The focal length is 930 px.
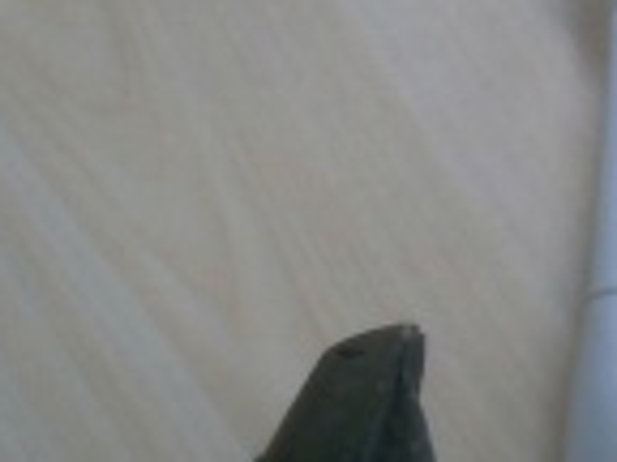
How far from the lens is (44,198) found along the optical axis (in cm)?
19.7

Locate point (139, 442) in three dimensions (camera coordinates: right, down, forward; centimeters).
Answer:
(-3.0, 3.9, 17.8)

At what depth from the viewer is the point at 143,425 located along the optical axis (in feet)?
0.588

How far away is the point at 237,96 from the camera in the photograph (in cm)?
19.5

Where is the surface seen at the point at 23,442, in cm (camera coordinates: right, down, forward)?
(-5.1, 3.9, 18.3)

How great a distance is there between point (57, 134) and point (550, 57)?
0.098m

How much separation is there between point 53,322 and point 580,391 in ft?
0.327

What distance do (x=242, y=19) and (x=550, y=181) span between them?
0.232 ft

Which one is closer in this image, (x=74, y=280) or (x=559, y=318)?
(x=559, y=318)

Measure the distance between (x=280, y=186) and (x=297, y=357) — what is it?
1.34 inches

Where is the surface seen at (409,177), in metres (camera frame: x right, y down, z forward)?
(0.020, -0.010, 0.183)

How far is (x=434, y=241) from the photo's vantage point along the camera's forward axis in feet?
0.585

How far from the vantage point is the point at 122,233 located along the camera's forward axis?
19.2 centimetres

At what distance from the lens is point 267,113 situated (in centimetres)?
19.3

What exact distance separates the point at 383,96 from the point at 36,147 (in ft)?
0.225

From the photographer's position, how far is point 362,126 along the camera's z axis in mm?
188

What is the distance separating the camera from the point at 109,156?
19.7 centimetres

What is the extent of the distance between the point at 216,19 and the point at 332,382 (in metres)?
0.126

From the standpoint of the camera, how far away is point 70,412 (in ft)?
0.600
